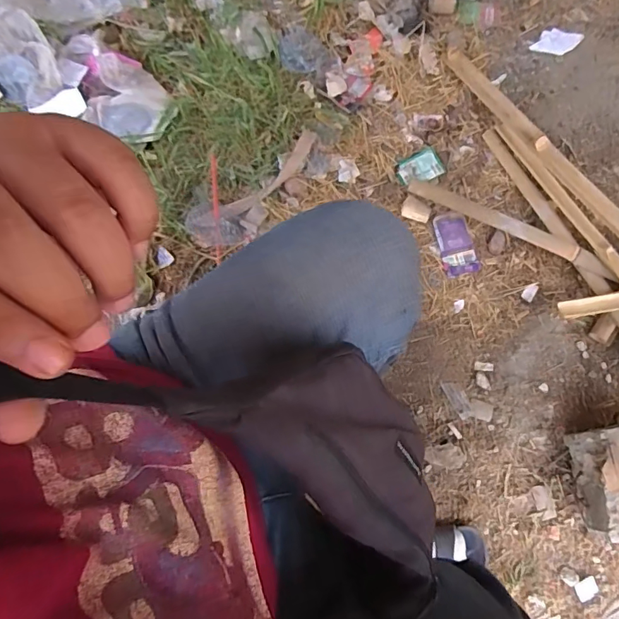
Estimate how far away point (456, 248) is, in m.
0.918
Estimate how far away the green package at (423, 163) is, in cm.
95.9
